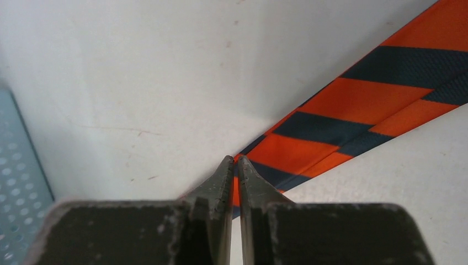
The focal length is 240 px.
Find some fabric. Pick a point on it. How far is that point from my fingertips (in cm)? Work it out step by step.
Where the fingertips would meet: at (234, 161), depth: about 14.9 cm
Fabric: at (403, 85), depth: about 12.7 cm
Ahead = object depth - fingertip depth = 12.7 - 14.9 = -2.2 cm
Right of the fingertips: about 9.1 cm
Down from the fingertips: about -4.3 cm
Straight-line distance = sqrt(ahead^2 + right^2 + down^2) = sqrt((-2.2)^2 + 9.1^2 + (-4.3)^2) = 10.3 cm
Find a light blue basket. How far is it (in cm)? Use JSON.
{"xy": [26, 200], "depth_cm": 32.5}
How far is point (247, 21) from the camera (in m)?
0.158
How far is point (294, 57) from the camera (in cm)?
15.2
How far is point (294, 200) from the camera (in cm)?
18.2
